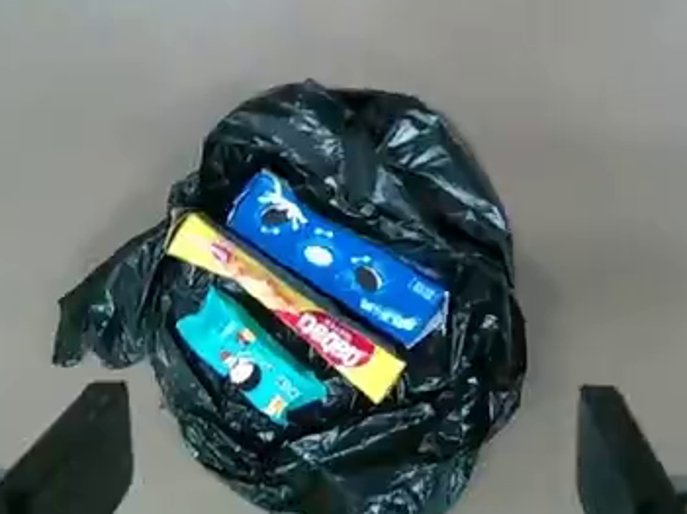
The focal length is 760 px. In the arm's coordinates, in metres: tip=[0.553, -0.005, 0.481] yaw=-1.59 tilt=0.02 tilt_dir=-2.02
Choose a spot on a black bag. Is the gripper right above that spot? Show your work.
Black bag: pixel (327, 339)
Spot straight below the gripper: (389, 142)
Gap right in the picture ≈ -0.046 m
Gap up in the picture ≈ -0.143 m
Picture right, in the arm's axes = (cos(yaw), sin(yaw)) = (cos(-1.59), sin(-1.59)) = (-0.019, -1.000)
Picture up, in the arm's axes = (-sin(yaw), cos(yaw)) = (1.000, -0.019)
Move = gap right × picture right + gap up × picture up = -0.046 × (-0.019, -1.000) + (-0.143) × (1.000, -0.019) = (-0.142, 0.049) m
New position = tip + move = (0.553, -0.005) + (-0.142, 0.049) = (0.411, 0.044) m
Distance to move = √((-0.142)² + 0.049²) = 0.150 m
Lined up (within 0.02 m)? 0.150 ≥ 0.02, so no
